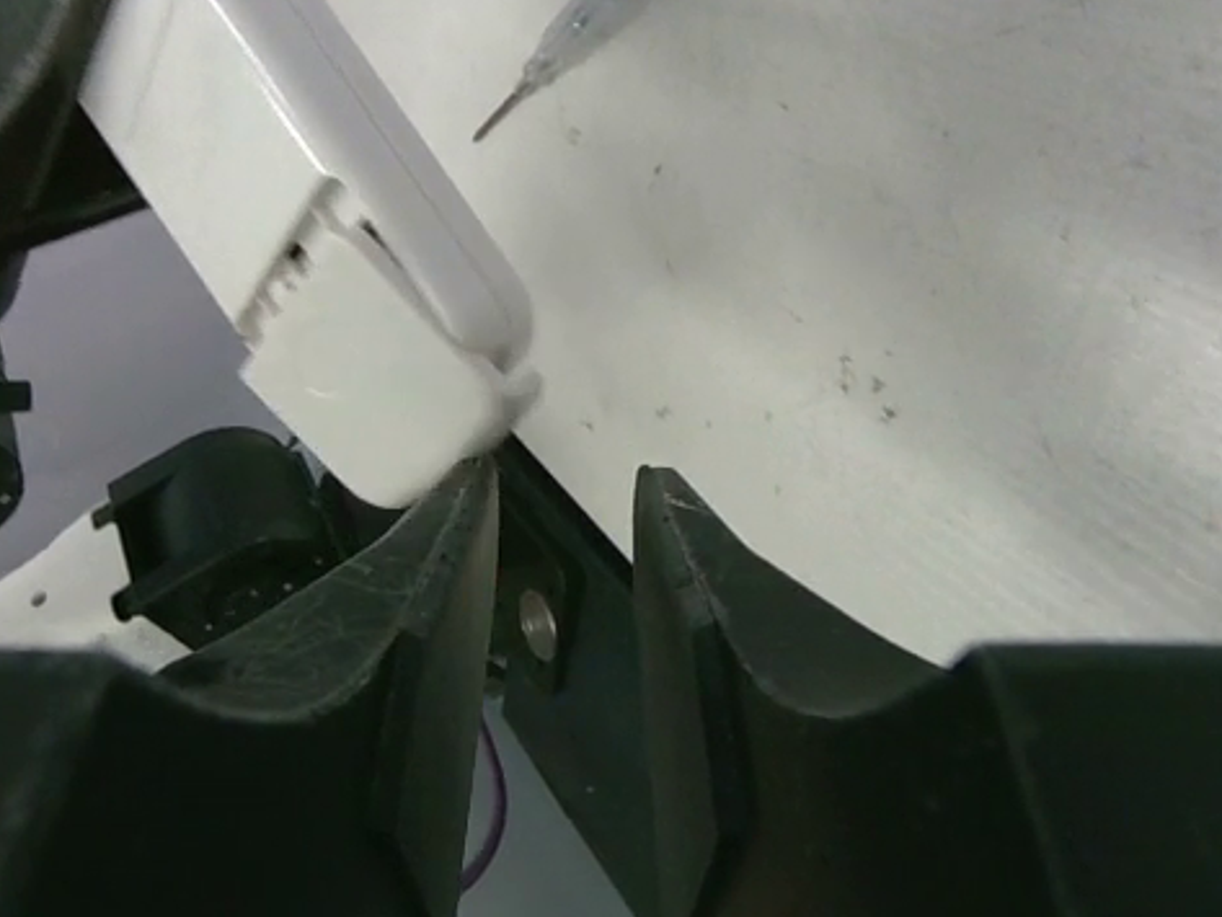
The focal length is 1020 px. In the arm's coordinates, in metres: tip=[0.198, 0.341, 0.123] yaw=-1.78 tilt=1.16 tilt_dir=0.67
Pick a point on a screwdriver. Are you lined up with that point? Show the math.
Screwdriver: pixel (600, 1)
Spot straight below the gripper: (1072, 387)
Offset right in the picture ≈ -0.168 m
Offset up in the picture ≈ 0.087 m
Picture right, in the arm's axes = (cos(yaw), sin(yaw)) = (cos(-1.78), sin(-1.78)) = (-0.208, -0.978)
Picture up, in the arm's axes = (-sin(yaw), cos(yaw)) = (0.978, -0.208)
Move = offset right × picture right + offset up × picture up = -0.168 × (-0.208, -0.978) + 0.087 × (0.978, -0.208) = (0.120, 0.146) m
New position = tip + move = (0.198, 0.341) + (0.120, 0.146) = (0.318, 0.487) m
Length of the move = √(0.120² + 0.146²) = 0.189 m
Lined up (within 0.02 m)? 0.189 ≥ 0.02, so no
